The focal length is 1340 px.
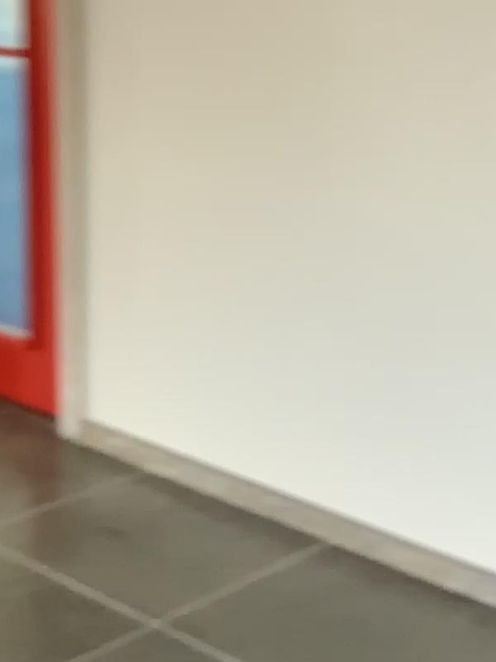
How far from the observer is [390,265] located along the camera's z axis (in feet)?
10.6

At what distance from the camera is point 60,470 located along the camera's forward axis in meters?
3.82

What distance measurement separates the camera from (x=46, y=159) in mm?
3929

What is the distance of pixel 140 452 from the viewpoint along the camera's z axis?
155 inches

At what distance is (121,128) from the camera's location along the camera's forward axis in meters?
3.79

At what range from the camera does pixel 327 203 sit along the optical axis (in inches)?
131

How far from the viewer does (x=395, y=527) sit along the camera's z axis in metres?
3.35

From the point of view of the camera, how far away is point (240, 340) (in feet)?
11.9
